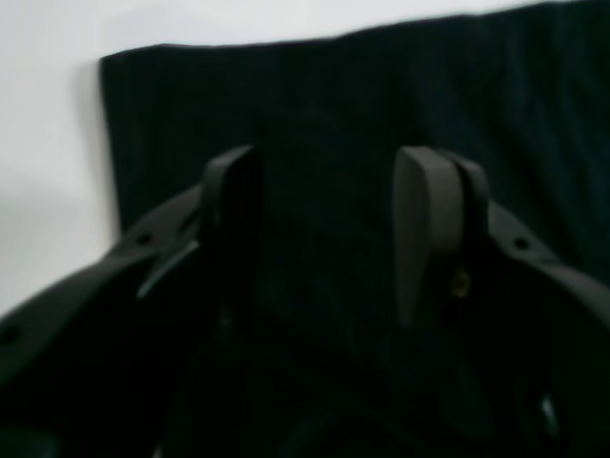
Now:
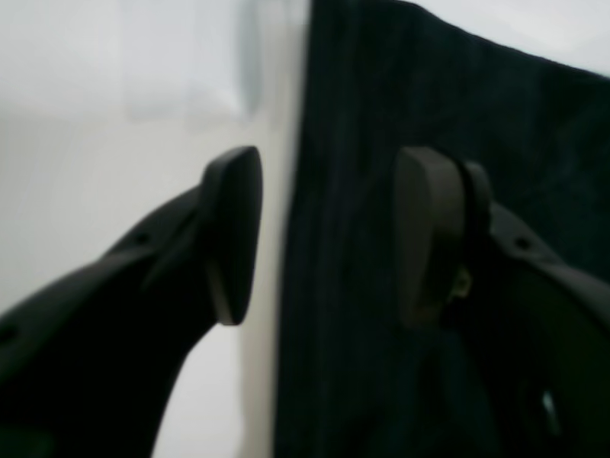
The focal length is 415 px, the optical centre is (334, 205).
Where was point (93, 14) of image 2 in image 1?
[25, 123]
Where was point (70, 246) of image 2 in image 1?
[39, 247]
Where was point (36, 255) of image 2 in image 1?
[24, 256]
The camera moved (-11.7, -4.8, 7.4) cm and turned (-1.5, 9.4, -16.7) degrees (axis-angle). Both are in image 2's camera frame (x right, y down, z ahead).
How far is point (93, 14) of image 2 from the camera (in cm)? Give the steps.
Same point in image 1: (25, 123)
Lens distortion: small
With the camera's turn undone = (25, 123) rotated by (1.5, -9.4, 16.7) degrees = (-52, -11)
Parallax in x = -52 − 93 = -145 px
Pixels from centre = -52 − 334 = -386 px
Depth = (focal length × move right − pixels from centre × move ahead) ÷ parallax = (415 × (-11.7) − (-386) × 7.4) ÷ (-145) = (-4855.5 − (-2856.4)) ÷ (-145) = -1999.1 ÷ (-145) = 13.8 cm
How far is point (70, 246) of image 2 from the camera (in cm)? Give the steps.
Same point in image 1: (39, 247)
Lens distortion: small
With the camera's turn undone = (39, 247) rotated by (1.5, -9.4, 16.7) degrees = (-75, 131)
Parallax in x = -75 − 70 = -145 px
Pixels from centre = -75 − 334 = -409 px
Depth = (focal length × move right − pixels from centre × move ahead) ÷ parallax = (415 × (-11.7) − (-409) × 7.4) ÷ (-145) = (-4855.5 − (-3026.6)) ÷ (-145) = -1828.9 ÷ (-145) = 12.6 cm
